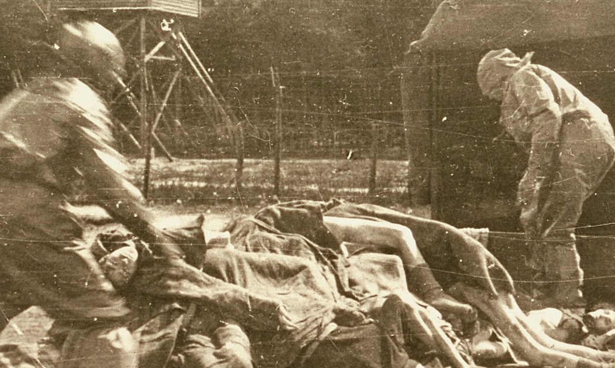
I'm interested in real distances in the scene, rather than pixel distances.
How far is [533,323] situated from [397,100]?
7.80 ft

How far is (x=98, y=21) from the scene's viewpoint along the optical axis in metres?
3.54

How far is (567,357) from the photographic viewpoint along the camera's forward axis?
4.74 m

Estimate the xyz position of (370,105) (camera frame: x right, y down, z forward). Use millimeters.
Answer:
(385, -478, 6391)

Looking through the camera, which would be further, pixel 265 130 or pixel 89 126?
pixel 265 130

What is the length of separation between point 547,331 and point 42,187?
9.25 ft

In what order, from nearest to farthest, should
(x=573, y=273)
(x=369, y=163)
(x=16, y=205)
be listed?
(x=16, y=205) → (x=573, y=273) → (x=369, y=163)

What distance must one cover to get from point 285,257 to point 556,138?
222 cm

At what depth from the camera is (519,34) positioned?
6.80 meters

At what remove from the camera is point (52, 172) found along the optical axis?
10.5ft

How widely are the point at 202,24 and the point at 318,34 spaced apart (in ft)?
3.03

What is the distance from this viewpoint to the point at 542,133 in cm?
587

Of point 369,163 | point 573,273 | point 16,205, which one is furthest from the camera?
point 369,163

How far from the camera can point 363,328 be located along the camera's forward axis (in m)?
3.98

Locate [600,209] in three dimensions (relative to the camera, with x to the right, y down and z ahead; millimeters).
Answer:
(1896, 164, 6736)

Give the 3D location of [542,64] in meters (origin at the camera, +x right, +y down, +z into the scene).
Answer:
(1.56, -0.79, 6.94)

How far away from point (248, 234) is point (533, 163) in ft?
7.00

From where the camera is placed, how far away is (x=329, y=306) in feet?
13.5

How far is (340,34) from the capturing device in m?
5.37

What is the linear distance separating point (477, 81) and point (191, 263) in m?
3.65

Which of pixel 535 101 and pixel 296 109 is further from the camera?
pixel 535 101

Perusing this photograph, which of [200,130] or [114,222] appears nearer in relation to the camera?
[114,222]

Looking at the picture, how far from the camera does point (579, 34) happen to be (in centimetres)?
670
